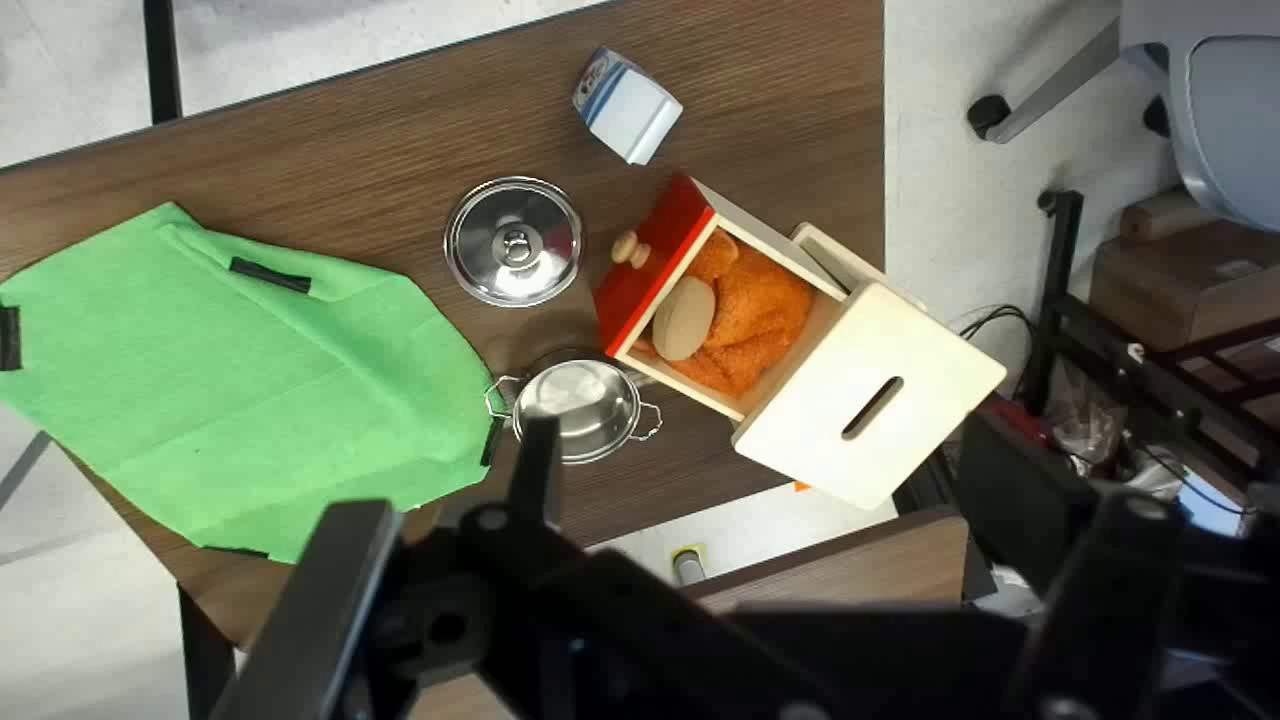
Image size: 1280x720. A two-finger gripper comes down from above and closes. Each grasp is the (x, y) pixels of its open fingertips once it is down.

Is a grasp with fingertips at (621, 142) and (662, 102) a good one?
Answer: No

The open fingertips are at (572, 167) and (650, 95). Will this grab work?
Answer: No

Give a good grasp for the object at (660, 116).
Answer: [[593, 145], [662, 72]]

